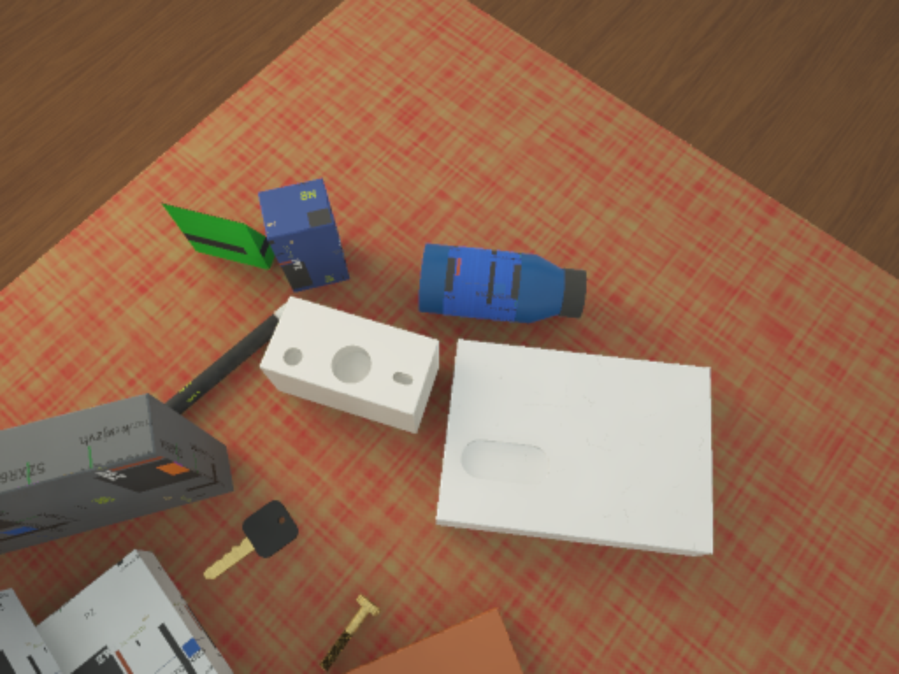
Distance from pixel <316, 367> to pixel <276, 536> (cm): 10.0
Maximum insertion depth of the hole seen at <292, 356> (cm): 0.7
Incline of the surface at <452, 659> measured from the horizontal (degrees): 0
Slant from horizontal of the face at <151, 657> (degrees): 0
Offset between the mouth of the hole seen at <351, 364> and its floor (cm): 1.2
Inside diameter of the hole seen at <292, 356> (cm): 1.1
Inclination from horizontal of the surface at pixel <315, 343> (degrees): 0
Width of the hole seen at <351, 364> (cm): 2.2
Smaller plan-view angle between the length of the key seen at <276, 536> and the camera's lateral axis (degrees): 37
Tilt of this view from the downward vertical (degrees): 20
